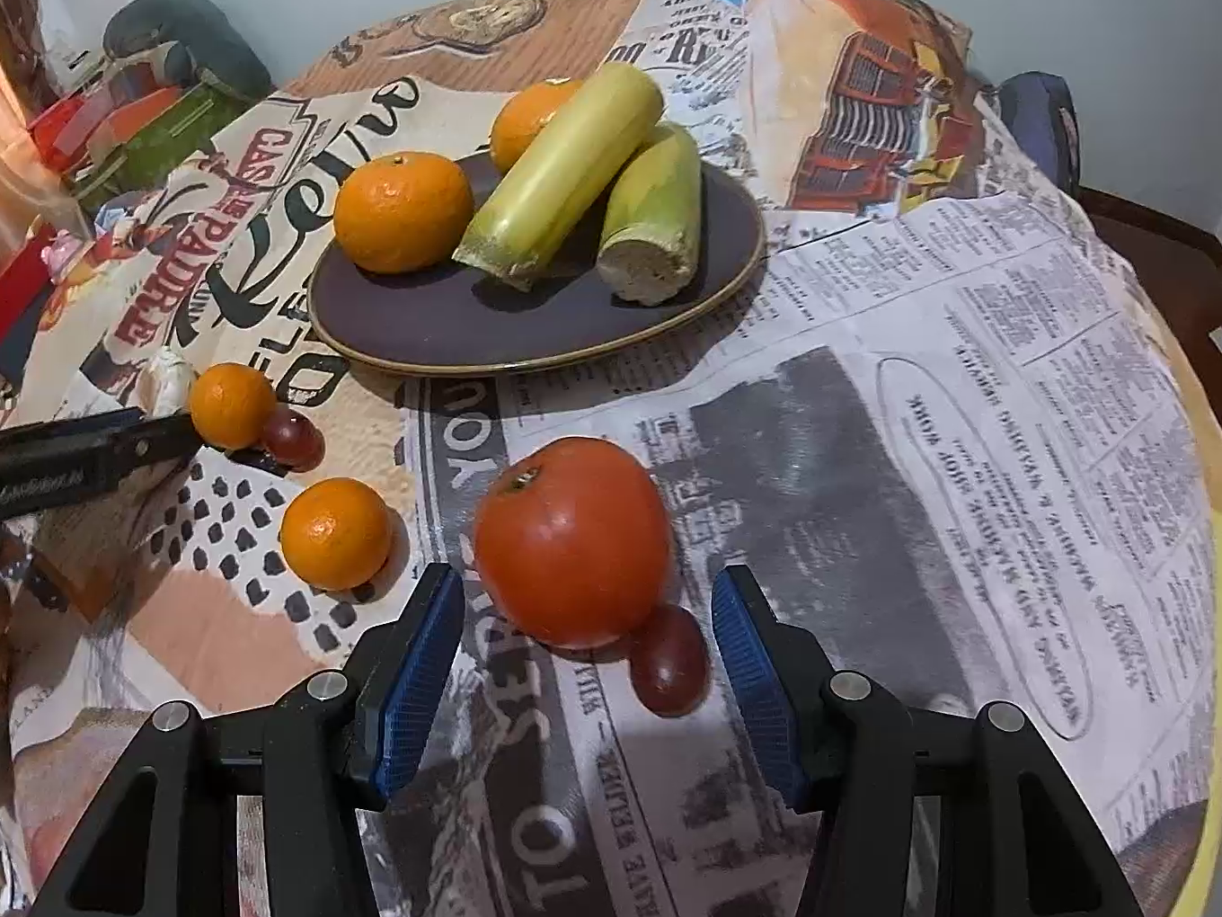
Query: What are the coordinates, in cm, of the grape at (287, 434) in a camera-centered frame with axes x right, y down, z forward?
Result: (-10.6, -0.3, 18.1)
